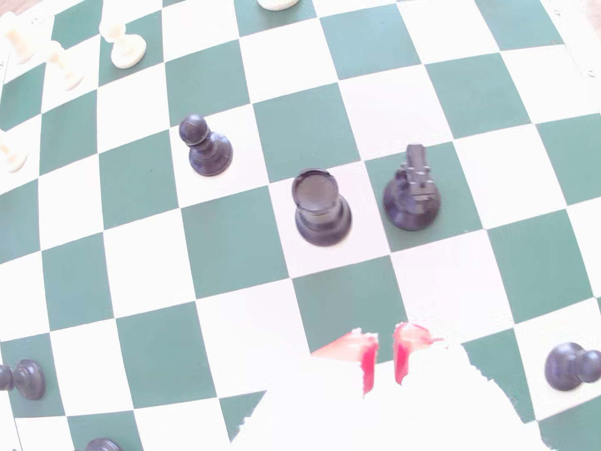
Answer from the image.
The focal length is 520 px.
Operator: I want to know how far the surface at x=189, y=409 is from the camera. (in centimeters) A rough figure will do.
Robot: ~18 centimeters
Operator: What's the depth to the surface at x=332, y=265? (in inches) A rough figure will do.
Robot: ~7 inches
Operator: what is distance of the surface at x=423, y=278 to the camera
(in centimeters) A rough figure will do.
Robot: ~18 centimeters
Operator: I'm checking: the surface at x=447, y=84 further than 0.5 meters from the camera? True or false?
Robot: false
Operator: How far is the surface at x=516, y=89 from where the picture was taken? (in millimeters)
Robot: ~195 millimeters
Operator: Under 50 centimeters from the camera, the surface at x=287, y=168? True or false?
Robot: true
